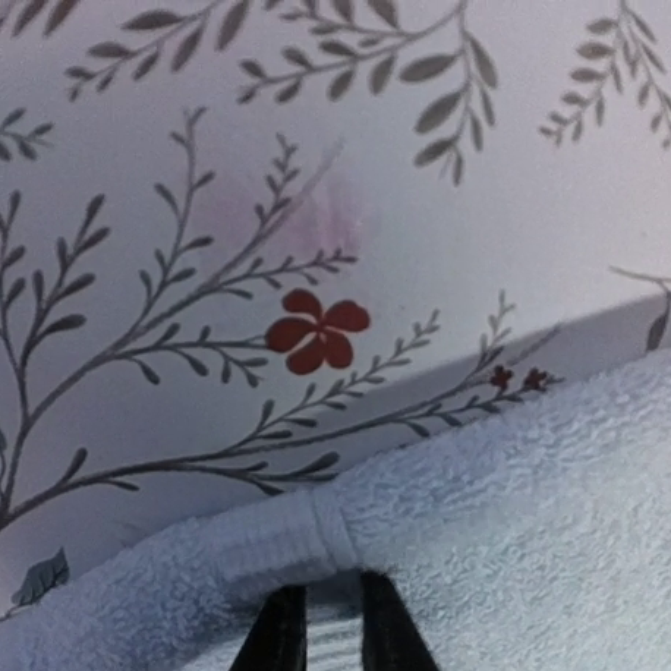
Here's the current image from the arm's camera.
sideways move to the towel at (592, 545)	Right 5.4 cm
